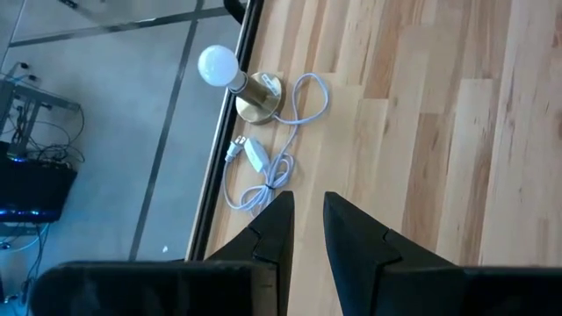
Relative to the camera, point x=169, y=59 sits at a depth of 217 centimetres.
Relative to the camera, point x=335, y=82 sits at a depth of 47 centimetres.
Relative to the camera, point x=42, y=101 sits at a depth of 254 centimetres.
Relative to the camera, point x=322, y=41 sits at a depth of 50 centimetres.
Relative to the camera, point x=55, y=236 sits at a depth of 238 centimetres.
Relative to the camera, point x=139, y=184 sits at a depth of 201 centimetres.
